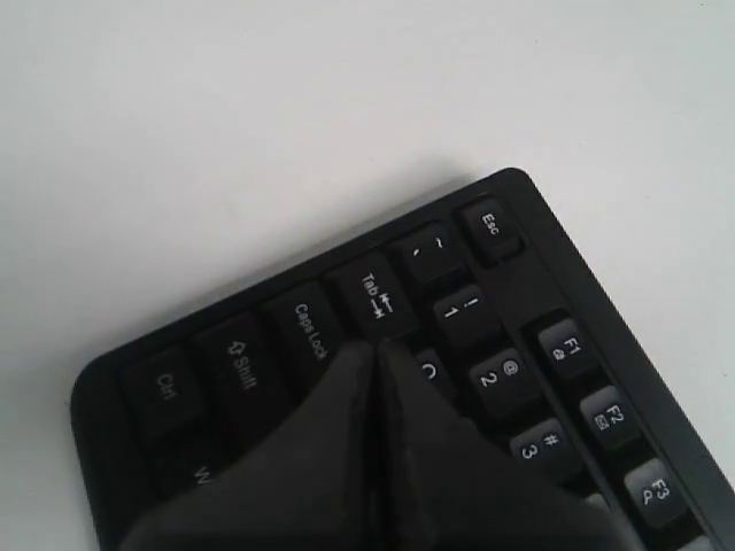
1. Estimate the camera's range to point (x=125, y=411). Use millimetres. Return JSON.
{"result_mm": 142}
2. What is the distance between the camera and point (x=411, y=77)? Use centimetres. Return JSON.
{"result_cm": 20.0}
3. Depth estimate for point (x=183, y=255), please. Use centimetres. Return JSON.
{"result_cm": 17.2}
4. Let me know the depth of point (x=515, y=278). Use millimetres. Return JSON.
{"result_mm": 156}
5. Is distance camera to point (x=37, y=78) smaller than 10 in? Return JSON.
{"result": true}
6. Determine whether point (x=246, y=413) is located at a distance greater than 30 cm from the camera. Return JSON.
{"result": false}
